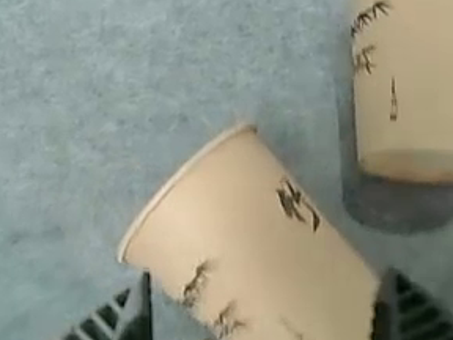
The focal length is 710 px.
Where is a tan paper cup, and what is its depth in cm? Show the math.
Pixel: (260, 266)
Endpoints: (206, 324), (326, 219)
Size in pixels = √((326 - 206)² + (324 - 219)²) = 159 px
True size ≈ 5.5 cm
Distance = focal length × true size / size in pixels = 710 × 5.5 / 159 = 24.6 cm
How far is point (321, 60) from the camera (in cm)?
33.6
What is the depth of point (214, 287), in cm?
23.1
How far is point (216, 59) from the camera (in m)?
0.341
